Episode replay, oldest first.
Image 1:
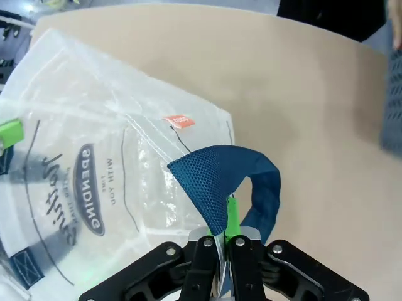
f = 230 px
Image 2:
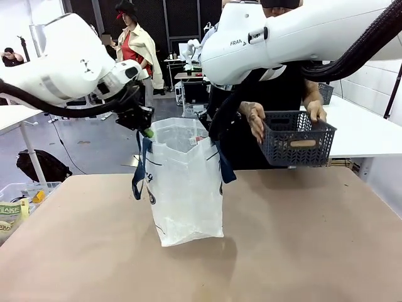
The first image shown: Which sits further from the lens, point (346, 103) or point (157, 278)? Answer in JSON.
{"result": "point (346, 103)"}

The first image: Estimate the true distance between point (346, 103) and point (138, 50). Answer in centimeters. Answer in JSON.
{"result_cm": 43.0}

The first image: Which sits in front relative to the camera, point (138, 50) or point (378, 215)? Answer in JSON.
{"result": "point (378, 215)"}

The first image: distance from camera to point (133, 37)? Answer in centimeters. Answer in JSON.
{"result_cm": 45.6}

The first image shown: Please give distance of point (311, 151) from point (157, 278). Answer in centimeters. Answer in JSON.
{"result_cm": 35.9}

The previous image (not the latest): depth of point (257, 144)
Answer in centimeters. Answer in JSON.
{"result_cm": 39.5}

